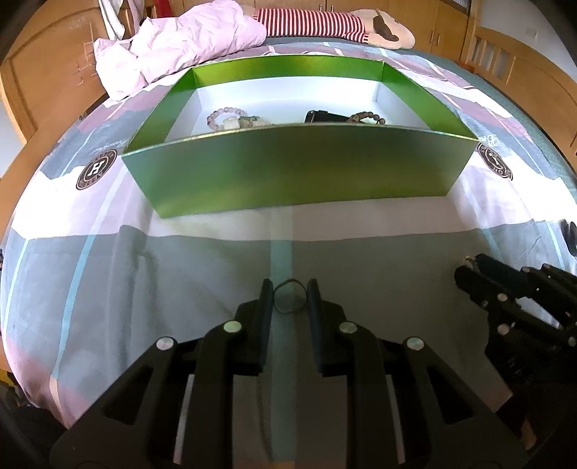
* **direct distance the spot at pixel column 329, row 219–the spot at pixel column 264, row 244 (inches):** 2.1
* **direct distance the spot at pixel column 436, row 247–the spot at pixel column 255, row 271 (inches):** 5.7
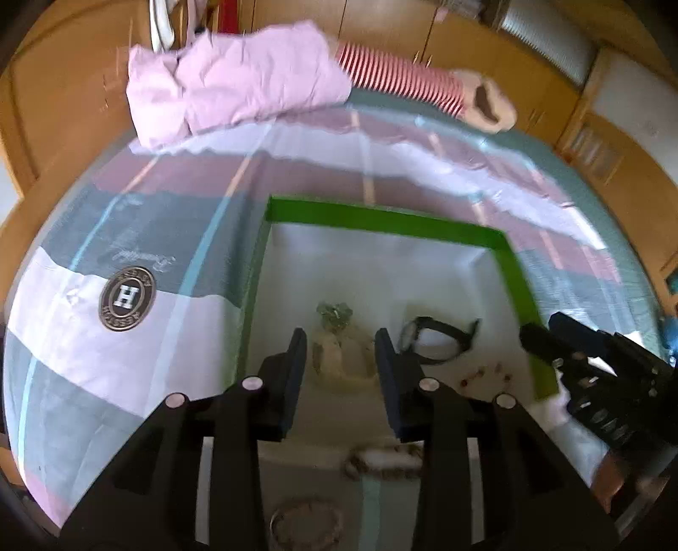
* **direct distance the spot at pixel column 268, row 93–the spot at pixel column 344, row 254 (inches):** 16.1
* **direct distance the spot at pixel column 458, row 77–the spot at pixel column 291, row 479 (inches):** 49.2
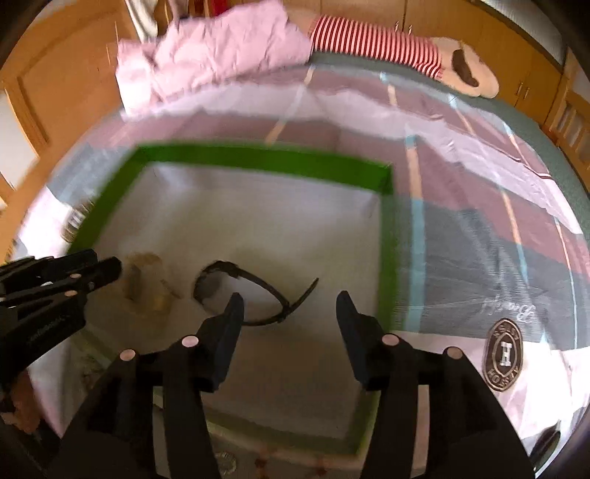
* **direct distance the spot at pixel column 314, row 349–the spot at pixel column 165, row 201 (inches):** 9.3
* **direct distance the spot at pixel column 314, row 200–the spot at pixel column 359, row 202 (inches):** 1.7
